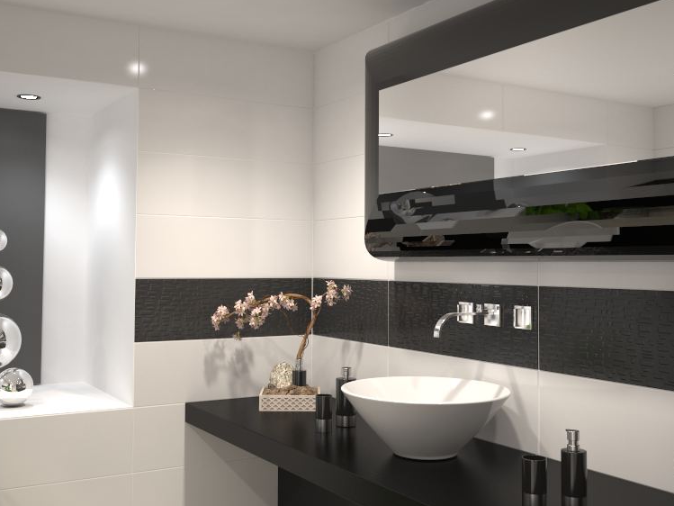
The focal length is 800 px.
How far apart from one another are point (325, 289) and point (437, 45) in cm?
147

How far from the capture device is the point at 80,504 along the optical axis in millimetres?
3346

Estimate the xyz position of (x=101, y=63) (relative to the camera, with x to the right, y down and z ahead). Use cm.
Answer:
(-102, -82, 340)

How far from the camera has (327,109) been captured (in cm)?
385

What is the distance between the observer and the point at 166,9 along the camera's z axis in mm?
3284

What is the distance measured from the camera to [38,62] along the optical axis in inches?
128

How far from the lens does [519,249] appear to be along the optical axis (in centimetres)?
253

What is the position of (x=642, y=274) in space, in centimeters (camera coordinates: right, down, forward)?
(88, 6, 233)

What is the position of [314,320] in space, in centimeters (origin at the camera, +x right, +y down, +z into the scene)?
(-10, 30, 355)

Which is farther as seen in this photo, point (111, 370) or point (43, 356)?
point (43, 356)

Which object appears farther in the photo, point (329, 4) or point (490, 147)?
point (329, 4)

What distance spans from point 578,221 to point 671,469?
2.39 ft

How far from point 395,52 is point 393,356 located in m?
1.25

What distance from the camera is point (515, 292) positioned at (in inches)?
109

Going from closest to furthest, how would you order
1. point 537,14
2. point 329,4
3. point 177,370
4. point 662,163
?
point 662,163
point 537,14
point 329,4
point 177,370

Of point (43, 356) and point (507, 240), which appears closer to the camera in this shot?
point (507, 240)

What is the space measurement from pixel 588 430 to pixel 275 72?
224 cm

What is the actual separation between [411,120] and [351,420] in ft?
3.81

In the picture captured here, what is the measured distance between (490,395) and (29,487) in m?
1.90

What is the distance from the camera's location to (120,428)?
3.44m

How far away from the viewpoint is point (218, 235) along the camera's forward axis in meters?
3.68

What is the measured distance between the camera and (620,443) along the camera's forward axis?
7.84 feet

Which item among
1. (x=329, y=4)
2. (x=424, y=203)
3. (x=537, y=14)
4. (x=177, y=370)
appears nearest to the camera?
(x=537, y=14)
